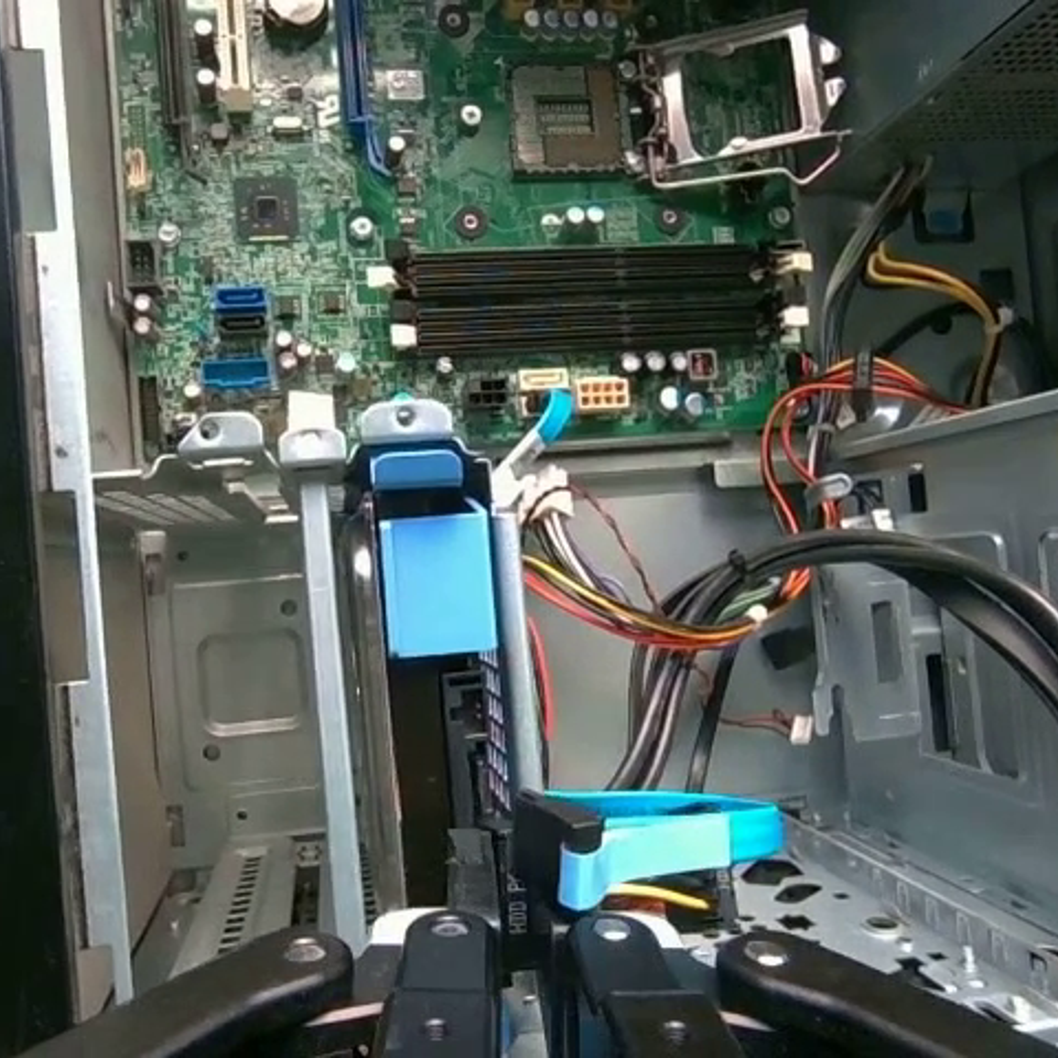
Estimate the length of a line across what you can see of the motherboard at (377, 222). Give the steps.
Actual span ≈ 24.4 cm
Opposite edges: (125, 227), (793, 214)
Span in pixels = √((793 − 125)² + (227 − 214)²) = 668 px
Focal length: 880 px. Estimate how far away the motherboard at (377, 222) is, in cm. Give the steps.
Depth = focal length × actual span / span in pixels = 880 × 24.4 / 668 = 32.1 cm
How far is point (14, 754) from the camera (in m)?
0.14
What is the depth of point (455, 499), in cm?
17.1
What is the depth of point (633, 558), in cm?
33.0
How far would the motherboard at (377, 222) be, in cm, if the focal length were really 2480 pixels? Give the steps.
Depth = focal length × actual span / span in pixels = 2480 × 24.4 / 668 = 90.6 cm
